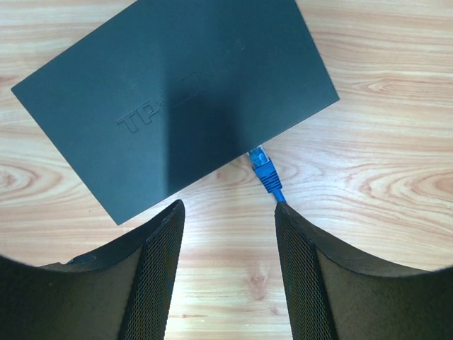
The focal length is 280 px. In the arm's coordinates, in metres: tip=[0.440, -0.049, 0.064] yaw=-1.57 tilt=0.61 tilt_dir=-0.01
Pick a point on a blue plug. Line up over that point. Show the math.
Blue plug: at (265, 172)
Where the gripper would land: (229, 183)
Offset right in the image ≈ 0.024 m
Offset up in the image ≈ 0.012 m
Image right, in the arm's axes = (cos(yaw), sin(yaw)) = (cos(-1.57), sin(-1.57)) = (0.001, -1.000)
Image up, in the arm's axes = (-sin(yaw), cos(yaw)) = (1.000, 0.001)
Move = offset right * image right + offset up * image up = 0.024 * (0.001, -1.000) + 0.012 * (1.000, 0.001) = (0.012, -0.024) m
Target = tip + move = (0.440, -0.049) + (0.012, -0.024) = (0.452, -0.073) m
Distance to move = sqrt(0.012^2 + (-0.024)^2) = 0.027 m
Lined up before the move (within 0.02 m)? 0.027 >= 0.02, so no
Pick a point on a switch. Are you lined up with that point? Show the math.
Switch: at (177, 106)
Where the gripper would land: (229, 183)
Offset right in the image ≈ -0.030 m
Offset up in the image ≈ 0.054 m
Image right, in the arm's axes = (cos(yaw), sin(yaw)) = (cos(-1.57), sin(-1.57)) = (0.001, -1.000)
Image up, in the arm's axes = (-sin(yaw), cos(yaw)) = (1.000, 0.001)
Move = offset right * image right + offset up * image up = -0.030 * (0.001, -1.000) + 0.054 * (1.000, 0.001) = (0.054, 0.030) m
Target = tip + move = (0.440, -0.049) + (0.054, 0.030) = (0.494, -0.019) m
Distance to move = sqrt(0.054^2 + 0.030^2) = 0.062 m
Lined up (within 0.02 m)? 0.062 >= 0.02, so no
